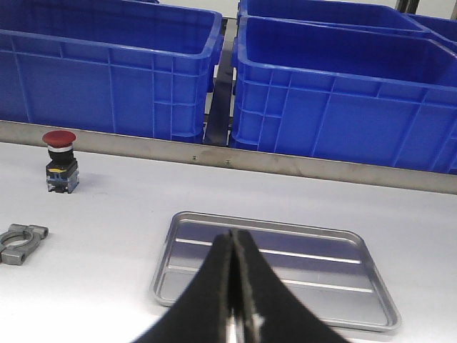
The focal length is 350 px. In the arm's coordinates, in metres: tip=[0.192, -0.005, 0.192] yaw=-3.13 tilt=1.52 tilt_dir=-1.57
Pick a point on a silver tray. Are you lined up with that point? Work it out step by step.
Silver tray: pixel (325, 266)
Going straight down, the gripper lands: below the image
Offset right in the image ≈ 0.124 m
Offset up in the image ≈ 0.223 m
Image right, in the arm's axes = (cos(yaw), sin(yaw)) = (cos(-3.13), sin(-3.13)) = (-1.000, -0.012)
Image up, in the arm's axes = (-sin(yaw), cos(yaw)) = (0.012, -1.000)
Move = offset right × image right + offset up × image up = 0.124 × (-1.000, -0.012) + 0.223 × (0.012, -1.000) = (-0.121, -0.224) m
Target = tip + move = (0.192, -0.005) + (-0.121, -0.224) = (0.071, -0.229) m
Distance to move = √((-0.121)² + (-0.224)²) = 0.255 m
Lined up (within 0.02 m)? 0.255 ≥ 0.02, so no
